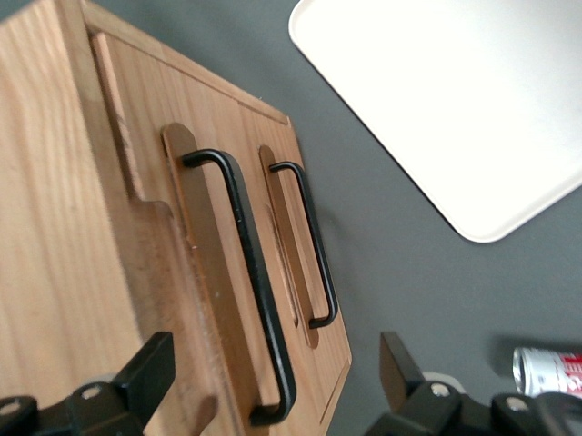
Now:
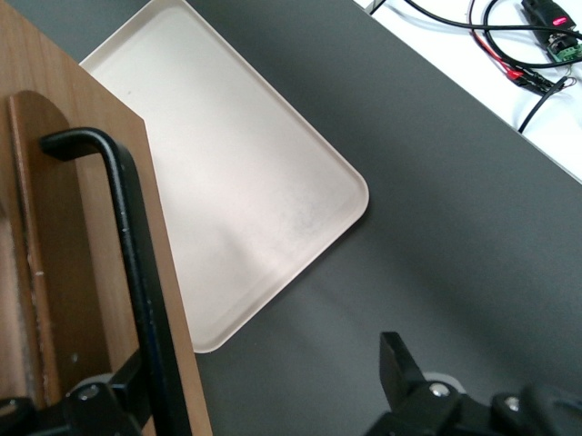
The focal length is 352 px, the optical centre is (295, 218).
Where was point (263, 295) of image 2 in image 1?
[549, 193]
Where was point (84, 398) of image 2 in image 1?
on the gripper
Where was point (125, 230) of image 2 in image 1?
moved
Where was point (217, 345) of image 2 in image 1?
[495, 237]
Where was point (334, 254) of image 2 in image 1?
out of view
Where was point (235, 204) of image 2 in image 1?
[525, 98]
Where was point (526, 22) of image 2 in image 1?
out of view
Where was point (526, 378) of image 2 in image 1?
out of view
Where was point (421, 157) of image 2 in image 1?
out of view
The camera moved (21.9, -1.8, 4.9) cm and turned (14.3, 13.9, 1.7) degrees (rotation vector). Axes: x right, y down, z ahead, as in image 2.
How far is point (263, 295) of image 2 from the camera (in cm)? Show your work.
In image 1: (549, 193)
Lens distortion: small
With the camera's turn undone = (549, 193) rotated by (-14.3, -13.9, -1.7) degrees = (439, 274)
Shift in x = 439 − 263 = 176 px
Pixels from centre = 439 − 295 = 144 px
Depth = (focal length × move right − pixels from centre × move ahead) / shift = (352 × 21.9 − 144 × 4.9) / 176 = (7708.8 − 705.6) / 176 = 7003.2 / 176 = 39.8 cm
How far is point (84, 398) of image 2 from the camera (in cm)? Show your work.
In image 1: it moves with the camera, so can't triangulate
Depth by eye ≈ 9.4 cm
